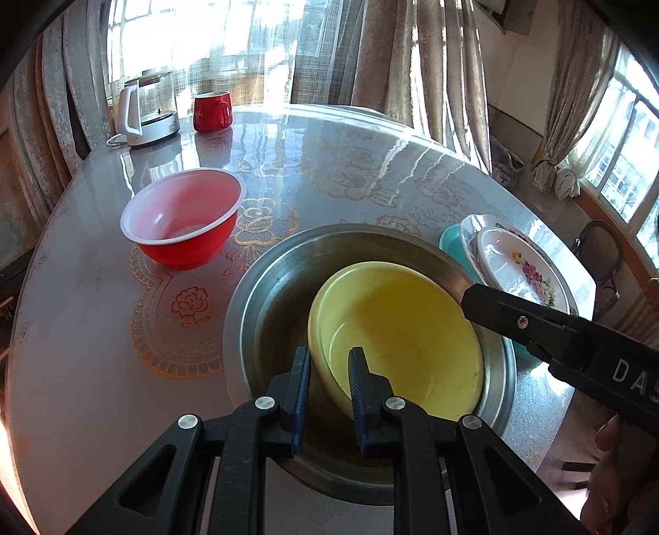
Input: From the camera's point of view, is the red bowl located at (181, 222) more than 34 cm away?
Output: Nope
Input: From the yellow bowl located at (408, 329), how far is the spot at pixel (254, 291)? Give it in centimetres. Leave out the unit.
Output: 10.5
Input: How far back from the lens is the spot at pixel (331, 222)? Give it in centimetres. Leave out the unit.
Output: 26.7
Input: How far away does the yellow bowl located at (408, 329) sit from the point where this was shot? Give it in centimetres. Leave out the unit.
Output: 16.8
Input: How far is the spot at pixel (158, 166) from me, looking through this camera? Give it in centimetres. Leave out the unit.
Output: 31.7
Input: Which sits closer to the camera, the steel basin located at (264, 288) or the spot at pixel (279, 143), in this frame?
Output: steel basin located at (264, 288)
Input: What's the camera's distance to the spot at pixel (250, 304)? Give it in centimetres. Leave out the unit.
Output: 12.9
